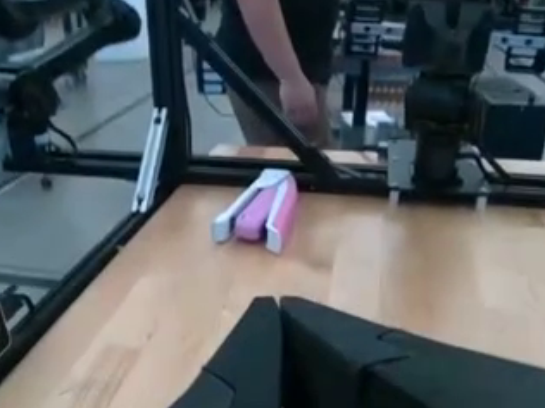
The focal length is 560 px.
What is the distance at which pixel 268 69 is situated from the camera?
108.2 cm

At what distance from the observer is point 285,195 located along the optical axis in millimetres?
683

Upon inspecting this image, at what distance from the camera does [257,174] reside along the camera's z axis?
0.775m

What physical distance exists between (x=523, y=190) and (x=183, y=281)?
44.5 centimetres

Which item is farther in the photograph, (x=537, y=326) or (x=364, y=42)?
(x=364, y=42)

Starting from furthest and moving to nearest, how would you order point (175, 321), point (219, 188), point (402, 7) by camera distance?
point (219, 188) → point (402, 7) → point (175, 321)

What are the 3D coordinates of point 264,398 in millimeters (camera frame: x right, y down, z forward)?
(-1, 23, 65)

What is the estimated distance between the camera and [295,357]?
0.307 feet

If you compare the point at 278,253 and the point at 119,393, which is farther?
the point at 278,253

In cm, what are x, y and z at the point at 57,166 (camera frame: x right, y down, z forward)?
(-32.2, -5.7, 83.1)

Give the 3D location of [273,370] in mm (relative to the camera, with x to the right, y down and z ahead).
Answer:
(0, 22, 73)

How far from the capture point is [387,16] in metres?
0.549

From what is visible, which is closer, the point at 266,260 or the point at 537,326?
the point at 537,326

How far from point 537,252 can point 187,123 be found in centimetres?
47.0

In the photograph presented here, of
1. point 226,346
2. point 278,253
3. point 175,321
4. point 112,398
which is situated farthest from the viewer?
point 278,253

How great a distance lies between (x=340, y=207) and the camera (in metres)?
0.703

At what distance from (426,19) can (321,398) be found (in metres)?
0.491

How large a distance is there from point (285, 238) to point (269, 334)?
0.534 meters

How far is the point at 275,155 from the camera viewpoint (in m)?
0.882

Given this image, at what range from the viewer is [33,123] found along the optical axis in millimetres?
841

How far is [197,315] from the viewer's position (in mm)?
494

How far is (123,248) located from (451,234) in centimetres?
36.1

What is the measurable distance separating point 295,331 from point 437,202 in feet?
2.154
